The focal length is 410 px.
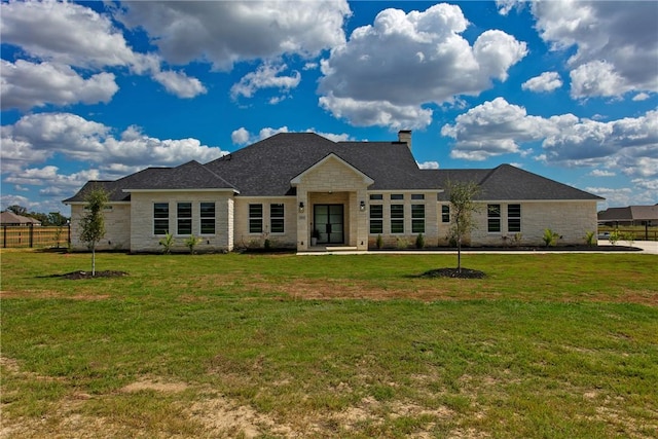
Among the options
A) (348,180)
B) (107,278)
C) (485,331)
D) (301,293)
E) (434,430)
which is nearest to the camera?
(434,430)

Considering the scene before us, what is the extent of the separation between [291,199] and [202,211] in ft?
16.9

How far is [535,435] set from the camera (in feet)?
11.6

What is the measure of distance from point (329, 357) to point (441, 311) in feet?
11.2

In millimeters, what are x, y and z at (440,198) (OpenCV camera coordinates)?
(7166, -1321, 26266)

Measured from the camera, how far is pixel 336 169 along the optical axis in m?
23.0

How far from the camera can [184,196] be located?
914 inches

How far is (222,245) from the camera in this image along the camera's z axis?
23.1 meters

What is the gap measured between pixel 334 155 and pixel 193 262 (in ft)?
31.5

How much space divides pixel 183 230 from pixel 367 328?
18.8 meters

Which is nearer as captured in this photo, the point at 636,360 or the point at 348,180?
the point at 636,360

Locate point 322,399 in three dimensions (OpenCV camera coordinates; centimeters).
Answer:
(-7, 186, 422)

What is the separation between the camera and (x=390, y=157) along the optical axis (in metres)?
28.2

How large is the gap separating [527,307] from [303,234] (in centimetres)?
1574

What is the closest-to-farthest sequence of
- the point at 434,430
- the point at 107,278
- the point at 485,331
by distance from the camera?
the point at 434,430 → the point at 485,331 → the point at 107,278

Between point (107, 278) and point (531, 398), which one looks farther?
point (107, 278)

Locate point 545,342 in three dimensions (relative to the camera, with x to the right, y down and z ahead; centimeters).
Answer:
(320, 182, 604)

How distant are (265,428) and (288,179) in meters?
22.8

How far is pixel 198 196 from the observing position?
2314cm

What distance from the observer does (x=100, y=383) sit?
4645 millimetres

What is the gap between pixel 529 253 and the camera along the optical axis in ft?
70.6

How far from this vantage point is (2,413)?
394cm

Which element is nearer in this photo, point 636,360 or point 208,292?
point 636,360
